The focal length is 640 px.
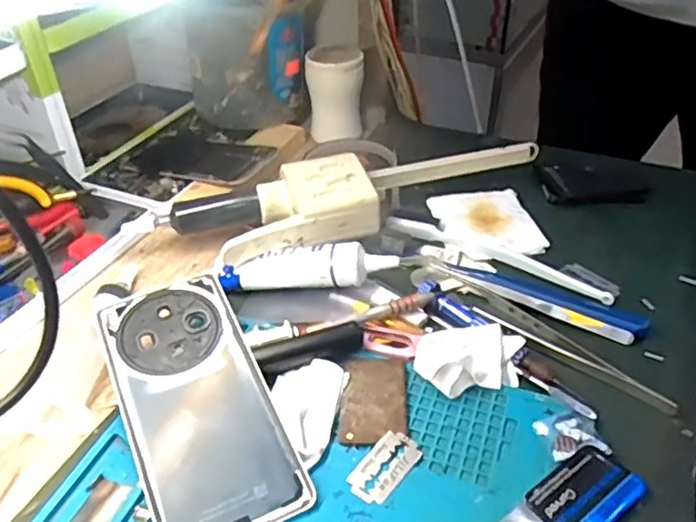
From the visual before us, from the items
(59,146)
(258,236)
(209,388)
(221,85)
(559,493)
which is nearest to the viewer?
(559,493)

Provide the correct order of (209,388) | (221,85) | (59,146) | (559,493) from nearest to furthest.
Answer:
(559,493) → (209,388) → (59,146) → (221,85)

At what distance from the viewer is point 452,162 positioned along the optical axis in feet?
1.702

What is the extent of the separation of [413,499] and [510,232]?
9.58 inches

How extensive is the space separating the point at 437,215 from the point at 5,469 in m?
0.335

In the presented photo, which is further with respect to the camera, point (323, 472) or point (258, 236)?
point (258, 236)

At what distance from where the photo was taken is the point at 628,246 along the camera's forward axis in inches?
18.64

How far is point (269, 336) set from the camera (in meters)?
0.384

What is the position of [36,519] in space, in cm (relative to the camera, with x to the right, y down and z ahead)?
(-14.9, 12.4, 30.5)

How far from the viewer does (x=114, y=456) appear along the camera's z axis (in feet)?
1.097

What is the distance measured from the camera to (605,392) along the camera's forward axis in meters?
0.366

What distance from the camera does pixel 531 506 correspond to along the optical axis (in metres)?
0.305

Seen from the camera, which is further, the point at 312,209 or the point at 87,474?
the point at 312,209

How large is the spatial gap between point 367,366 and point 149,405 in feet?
0.410

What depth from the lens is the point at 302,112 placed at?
0.634 metres

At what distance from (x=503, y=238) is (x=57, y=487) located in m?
0.337

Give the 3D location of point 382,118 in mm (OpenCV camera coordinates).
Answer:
(34, -142, 635)

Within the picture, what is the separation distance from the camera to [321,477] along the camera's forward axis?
324 millimetres

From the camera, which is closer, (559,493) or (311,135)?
(559,493)

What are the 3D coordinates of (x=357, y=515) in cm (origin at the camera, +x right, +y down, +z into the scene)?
(0.5, 12.2, 30.7)

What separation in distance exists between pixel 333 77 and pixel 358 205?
0.593 feet

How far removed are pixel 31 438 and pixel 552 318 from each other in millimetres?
318

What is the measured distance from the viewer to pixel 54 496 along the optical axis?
315mm
